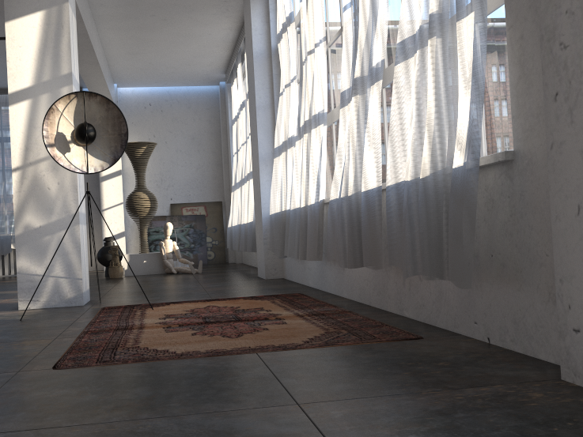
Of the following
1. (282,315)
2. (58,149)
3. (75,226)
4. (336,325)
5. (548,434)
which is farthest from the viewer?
(75,226)

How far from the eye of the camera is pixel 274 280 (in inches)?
337

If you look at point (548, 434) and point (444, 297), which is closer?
point (548, 434)

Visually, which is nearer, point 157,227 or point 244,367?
point 244,367

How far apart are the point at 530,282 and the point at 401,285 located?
1.62 meters

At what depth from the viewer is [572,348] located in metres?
2.40

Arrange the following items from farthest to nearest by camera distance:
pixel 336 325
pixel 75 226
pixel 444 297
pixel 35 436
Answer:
pixel 75 226 > pixel 336 325 > pixel 444 297 > pixel 35 436

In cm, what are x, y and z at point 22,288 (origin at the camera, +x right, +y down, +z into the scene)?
(-250, 65, 646)

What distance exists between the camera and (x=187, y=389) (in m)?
2.63

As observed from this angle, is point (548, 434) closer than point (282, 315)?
Yes

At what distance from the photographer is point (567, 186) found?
2378 mm

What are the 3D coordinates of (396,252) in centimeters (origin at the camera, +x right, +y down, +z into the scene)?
(58, 19, 386)

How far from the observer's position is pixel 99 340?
13.4 feet

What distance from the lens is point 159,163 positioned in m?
15.5

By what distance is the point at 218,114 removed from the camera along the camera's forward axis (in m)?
15.8

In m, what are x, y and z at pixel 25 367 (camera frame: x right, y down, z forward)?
(-1.27, 0.71, 3.31)

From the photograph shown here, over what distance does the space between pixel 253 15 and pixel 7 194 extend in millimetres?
8100

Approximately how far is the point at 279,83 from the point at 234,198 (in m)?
4.69

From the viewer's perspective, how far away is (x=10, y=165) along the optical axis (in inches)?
583

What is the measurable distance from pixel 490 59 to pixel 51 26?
4.66 m

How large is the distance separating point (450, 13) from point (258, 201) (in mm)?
6058

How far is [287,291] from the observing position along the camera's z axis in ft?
22.7

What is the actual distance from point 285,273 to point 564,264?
6.47m
